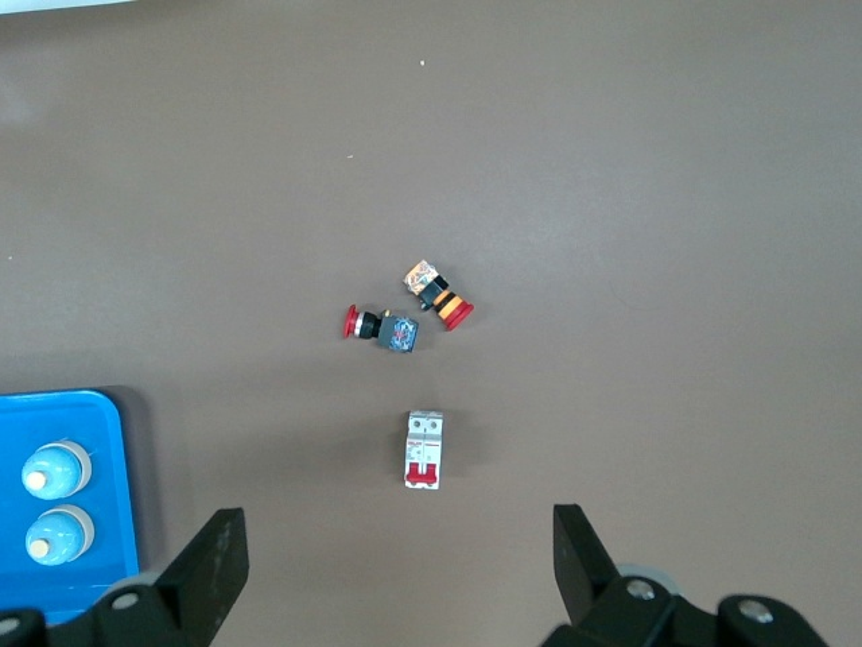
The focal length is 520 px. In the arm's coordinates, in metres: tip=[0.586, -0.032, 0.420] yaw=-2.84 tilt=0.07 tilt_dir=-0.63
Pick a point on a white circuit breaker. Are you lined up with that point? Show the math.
White circuit breaker: at (423, 452)
Spot straight below the gripper: (437, 357)
Offset right in the picture ≈ -0.014 m
Offset up in the picture ≈ -0.090 m
Picture right, in the arm's axes = (cos(yaw), sin(yaw)) = (cos(-2.84), sin(-2.84)) = (-0.955, -0.297)
Picture up, in the arm's axes = (-sin(yaw), cos(yaw)) = (0.297, -0.955)
Move = offset right × picture right + offset up × picture up = -0.014 × (-0.955, -0.297) + (-0.090) × (0.297, -0.955) = (-0.013, 0.090) m
New position = tip + move = (0.586, -0.032) + (-0.013, 0.090) = (0.573, 0.058) m
Length of the move = √((-0.013)² + 0.090²) = 0.091 m
Lined up (within 0.02 m)? 0.091 ≥ 0.02, so no
